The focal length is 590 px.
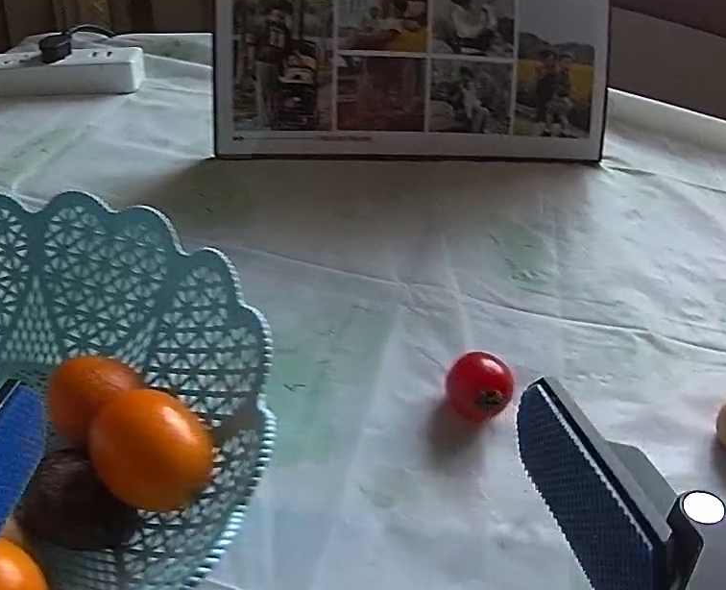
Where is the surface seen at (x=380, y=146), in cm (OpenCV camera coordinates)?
(1.3, -10.1, 39.7)

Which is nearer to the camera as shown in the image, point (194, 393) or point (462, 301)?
point (194, 393)

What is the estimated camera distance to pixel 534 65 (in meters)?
0.390

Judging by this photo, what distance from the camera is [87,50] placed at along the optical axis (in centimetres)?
45.9

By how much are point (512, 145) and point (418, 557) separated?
308mm

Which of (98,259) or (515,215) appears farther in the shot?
(515,215)

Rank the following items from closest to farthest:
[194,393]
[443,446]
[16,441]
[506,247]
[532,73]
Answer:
[16,441] < [194,393] < [443,446] < [506,247] < [532,73]

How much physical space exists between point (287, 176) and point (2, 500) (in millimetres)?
311

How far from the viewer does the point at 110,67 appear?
1.449 ft

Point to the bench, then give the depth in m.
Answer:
(475,572), 0.190 m

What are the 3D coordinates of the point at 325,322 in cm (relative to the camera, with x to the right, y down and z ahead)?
(-1.8, 1.3, 27.6)

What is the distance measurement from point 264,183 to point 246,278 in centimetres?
9.4

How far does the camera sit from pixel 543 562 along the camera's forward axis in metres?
0.193

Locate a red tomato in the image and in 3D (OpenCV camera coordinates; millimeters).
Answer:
[480,384], at (47, 36, 230)

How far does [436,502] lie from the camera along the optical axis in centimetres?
21.1

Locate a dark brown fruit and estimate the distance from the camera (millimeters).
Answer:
(72, 509), 160 millimeters

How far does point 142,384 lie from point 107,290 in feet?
0.187

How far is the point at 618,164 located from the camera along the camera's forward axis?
16.86 inches

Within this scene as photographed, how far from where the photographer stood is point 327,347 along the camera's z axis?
0.265m

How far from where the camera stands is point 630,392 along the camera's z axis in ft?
0.849
